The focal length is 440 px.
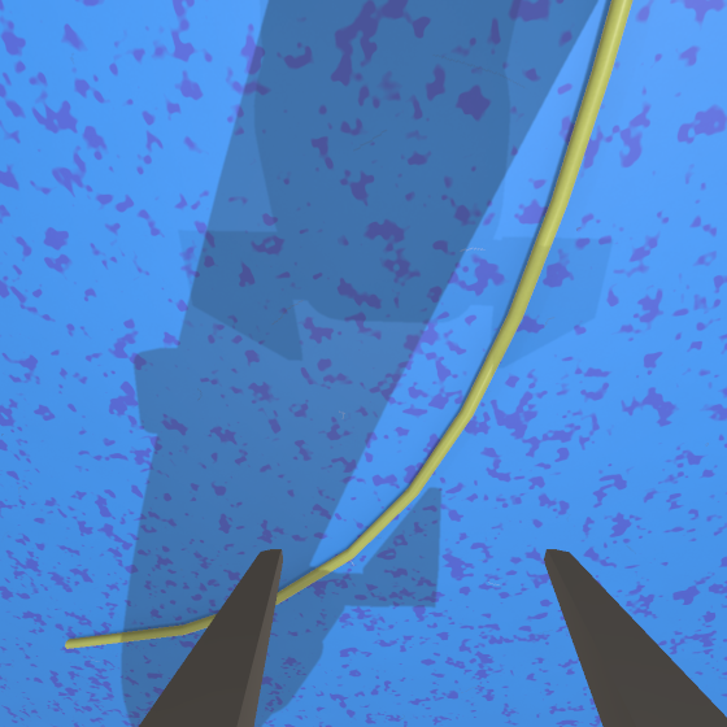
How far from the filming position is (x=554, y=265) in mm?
137

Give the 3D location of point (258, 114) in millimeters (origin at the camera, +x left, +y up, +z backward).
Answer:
(29, 70, -124)

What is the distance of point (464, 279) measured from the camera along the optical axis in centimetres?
14.1

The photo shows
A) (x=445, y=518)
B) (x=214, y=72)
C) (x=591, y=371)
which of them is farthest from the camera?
(x=445, y=518)

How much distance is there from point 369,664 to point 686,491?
0.178 metres

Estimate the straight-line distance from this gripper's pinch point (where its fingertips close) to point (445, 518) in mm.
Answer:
85

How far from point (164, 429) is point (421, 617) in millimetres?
151

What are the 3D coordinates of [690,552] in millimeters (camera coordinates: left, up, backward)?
(-137, -79, -186)

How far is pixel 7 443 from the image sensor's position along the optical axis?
18.5 cm

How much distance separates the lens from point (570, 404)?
0.158 metres

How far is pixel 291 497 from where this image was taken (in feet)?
0.616

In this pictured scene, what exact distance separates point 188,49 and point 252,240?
0.051 meters

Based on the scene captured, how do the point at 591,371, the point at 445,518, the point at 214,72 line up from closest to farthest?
the point at 214,72, the point at 591,371, the point at 445,518

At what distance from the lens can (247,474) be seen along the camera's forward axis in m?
0.184

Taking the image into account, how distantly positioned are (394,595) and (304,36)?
220 millimetres

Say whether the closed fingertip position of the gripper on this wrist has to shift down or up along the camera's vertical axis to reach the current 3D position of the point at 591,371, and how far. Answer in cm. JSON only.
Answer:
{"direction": "up", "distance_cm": 4.3}

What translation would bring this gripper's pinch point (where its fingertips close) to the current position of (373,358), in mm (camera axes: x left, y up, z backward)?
(9, 48, -49)

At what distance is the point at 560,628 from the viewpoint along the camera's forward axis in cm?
21.3

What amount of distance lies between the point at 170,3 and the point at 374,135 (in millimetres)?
61

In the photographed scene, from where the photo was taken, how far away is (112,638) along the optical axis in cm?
23.7

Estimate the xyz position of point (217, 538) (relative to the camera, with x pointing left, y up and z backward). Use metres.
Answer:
(0.067, -0.080, -0.202)

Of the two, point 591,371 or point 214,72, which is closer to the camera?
point 214,72

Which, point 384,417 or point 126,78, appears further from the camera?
point 384,417

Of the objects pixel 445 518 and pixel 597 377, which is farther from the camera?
pixel 445 518

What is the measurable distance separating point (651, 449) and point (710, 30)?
0.423ft

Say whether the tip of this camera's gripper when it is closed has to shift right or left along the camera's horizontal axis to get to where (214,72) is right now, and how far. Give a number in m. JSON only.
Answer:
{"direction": "left", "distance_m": 0.053}

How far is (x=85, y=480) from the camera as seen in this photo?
0.192m
